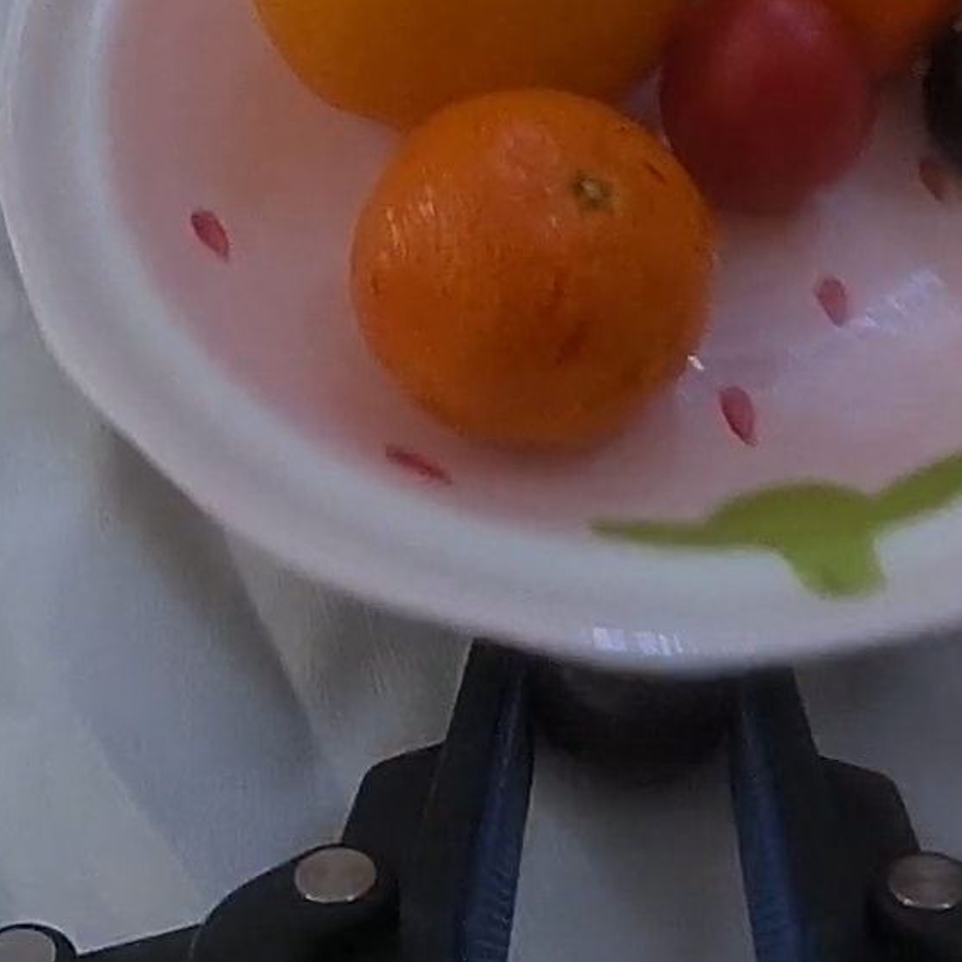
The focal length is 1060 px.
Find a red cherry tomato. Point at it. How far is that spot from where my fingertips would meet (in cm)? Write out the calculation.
Where the fingertips would meet: pixel (623, 689), depth: about 13.1 cm
Red cherry tomato: pixel (767, 90), depth: about 13.5 cm
Ahead = object depth - fingertip depth = 13.5 - 13.1 = 0.4 cm
Right of the fingertips: about 1.9 cm
Down from the fingertips: about -7.8 cm
Distance = sqrt(ahead^2 + right^2 + down^2) = sqrt(0.4^2 + 1.9^2 + (-7.8)^2) = 8.0 cm
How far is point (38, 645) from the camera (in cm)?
11.3
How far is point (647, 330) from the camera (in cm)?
11.8
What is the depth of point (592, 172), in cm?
11.5
